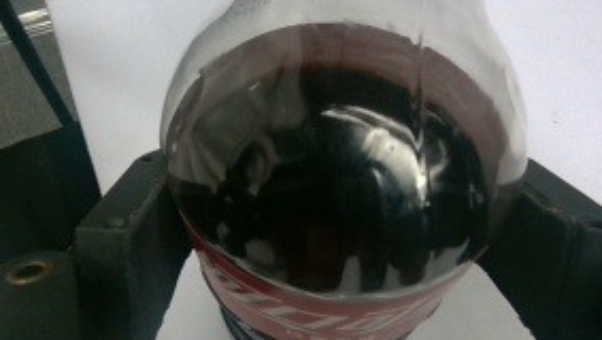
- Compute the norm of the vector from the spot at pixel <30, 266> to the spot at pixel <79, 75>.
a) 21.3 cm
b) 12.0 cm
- a
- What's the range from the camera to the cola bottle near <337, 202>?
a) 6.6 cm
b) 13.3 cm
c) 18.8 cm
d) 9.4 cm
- a
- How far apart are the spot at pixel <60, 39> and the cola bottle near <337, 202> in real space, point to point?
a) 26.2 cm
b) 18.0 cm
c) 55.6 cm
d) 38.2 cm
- a
